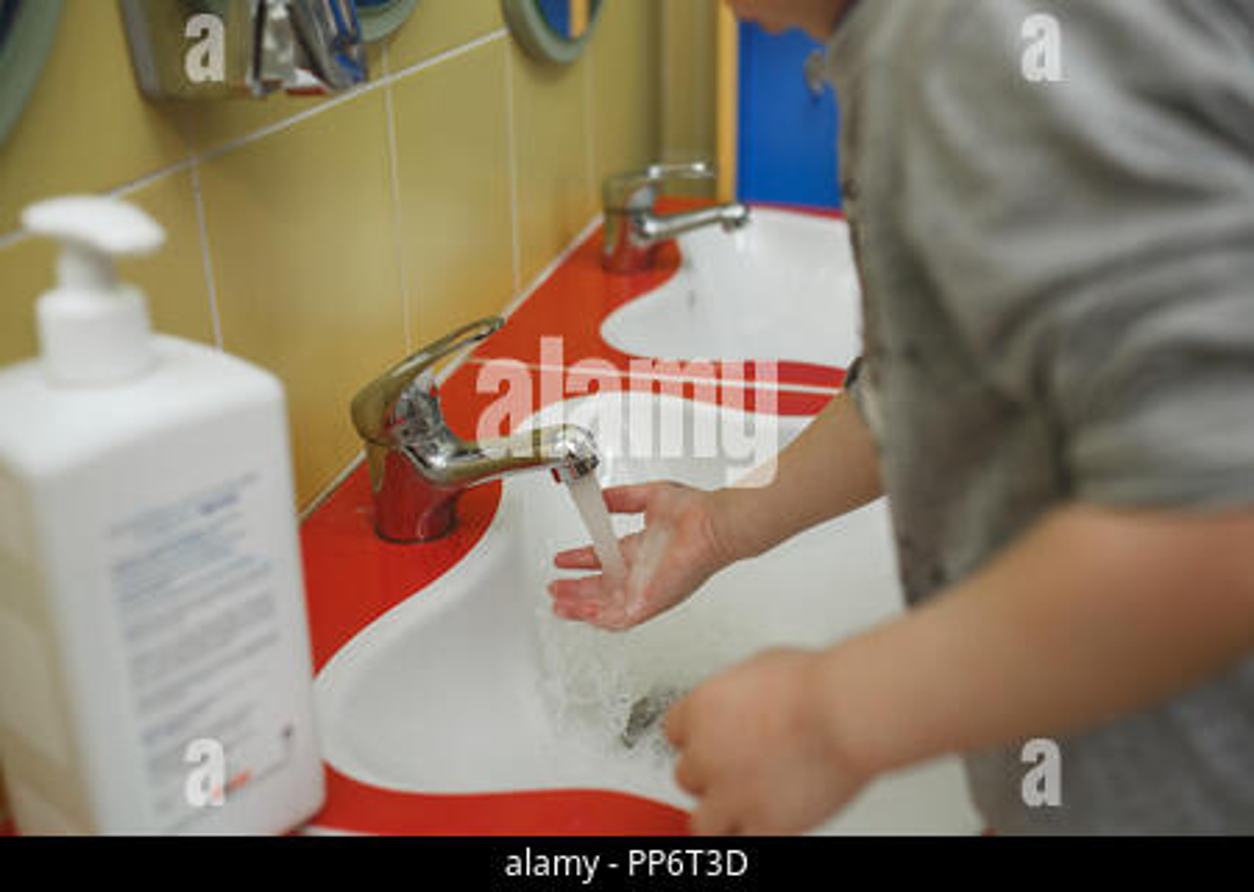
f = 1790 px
Operator: Distance from camera to the faucet spout at (x=444, y=455) minus distance to the dispenser pump nozzle at (x=93, y=291): what is it, in inches? Use a full sentence.
Robot: Measured from the camera, the faucet spout at (x=444, y=455) sits behind the dispenser pump nozzle at (x=93, y=291) by 11.8 inches.
Operator: So how far away from us is pixel (x=121, y=592) in this picture, in inches? Tell me briefly.
Robot: Along the camera's viewing axis, pixel (x=121, y=592) is 23.6 inches out.
Operator: What's the z-distance of the white label on bottle at (x=199, y=639) from the camera, in inches? Use a full sentence.
Robot: From the viewpoint of this photo, the white label on bottle at (x=199, y=639) is 24.7 inches away.
Operator: Checking: how far is pixel (x=1010, y=266) from my camera right now, in inches? Tell me briefly.
Robot: Pixel (x=1010, y=266) is at a depth of 22.2 inches.
Operator: Looking at this photo, what's the depth of pixel (x=1038, y=40), in inches? Tell me briefly.
Robot: The camera sees pixel (x=1038, y=40) at a depth of 22.8 inches.
Operator: Give the 3D distance separating the dispenser pump nozzle at (x=93, y=291) and the faucet spout at (x=444, y=455). [inches] Use a full sentence.
Robot: The distance separating the dispenser pump nozzle at (x=93, y=291) and the faucet spout at (x=444, y=455) is roughly 12.5 inches.
